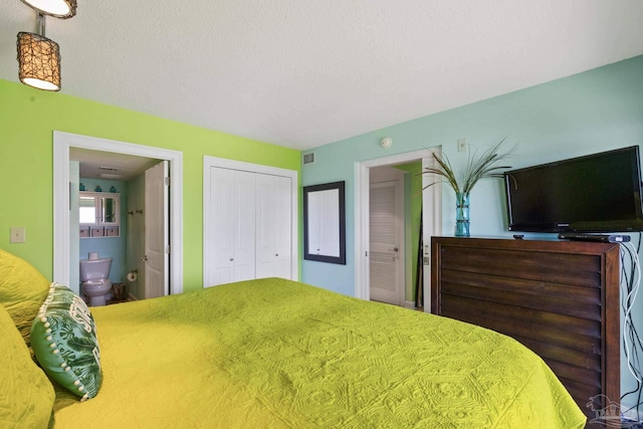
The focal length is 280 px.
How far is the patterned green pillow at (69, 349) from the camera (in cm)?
80.6
